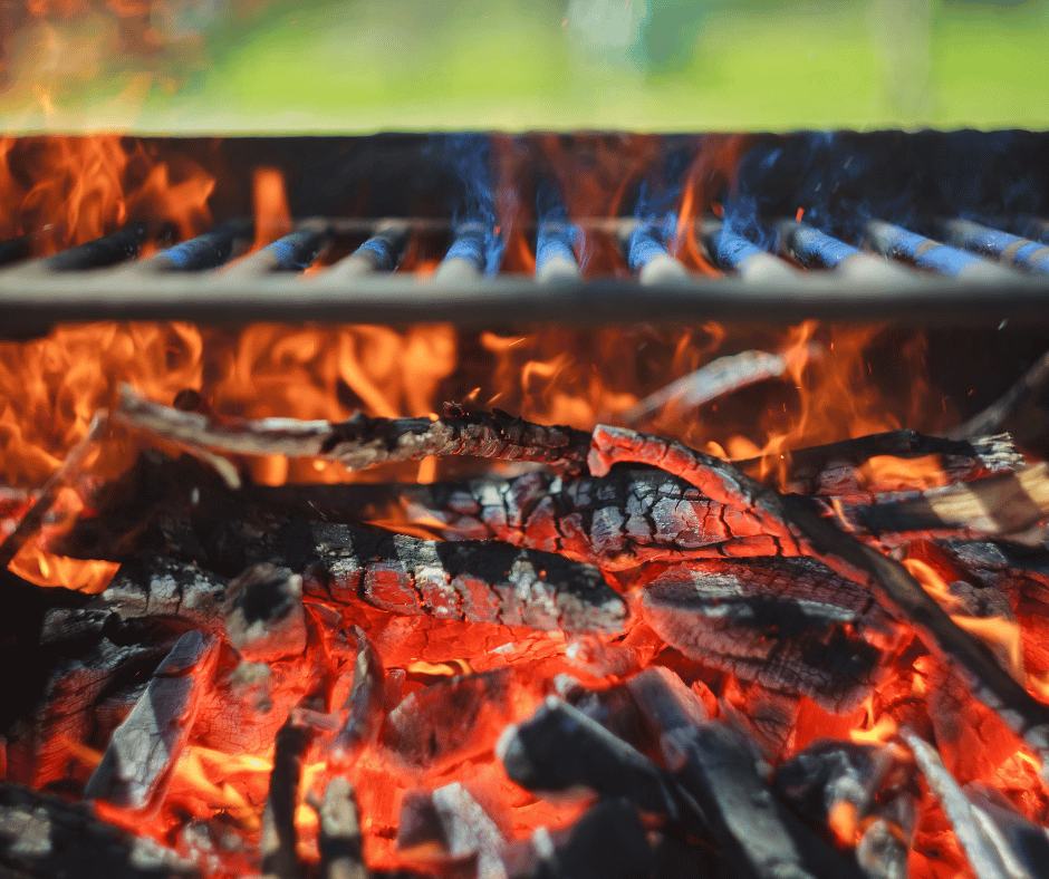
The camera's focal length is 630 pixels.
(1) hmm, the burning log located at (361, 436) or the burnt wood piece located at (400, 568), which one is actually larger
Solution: The burnt wood piece, I'd say.
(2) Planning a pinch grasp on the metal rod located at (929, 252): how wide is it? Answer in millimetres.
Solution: Probably around 13 mm.
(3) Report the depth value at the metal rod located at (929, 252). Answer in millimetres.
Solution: Roughly 268 mm from the viewpoint.
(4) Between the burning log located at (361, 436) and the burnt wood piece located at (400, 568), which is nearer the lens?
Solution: The burning log is closer to the camera.
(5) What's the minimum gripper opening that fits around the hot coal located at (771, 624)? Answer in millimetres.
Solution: About 59 mm, judging by the image.
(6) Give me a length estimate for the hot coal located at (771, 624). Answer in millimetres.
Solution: close to 113 mm
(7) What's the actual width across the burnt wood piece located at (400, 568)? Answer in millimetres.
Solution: 37 mm or so.
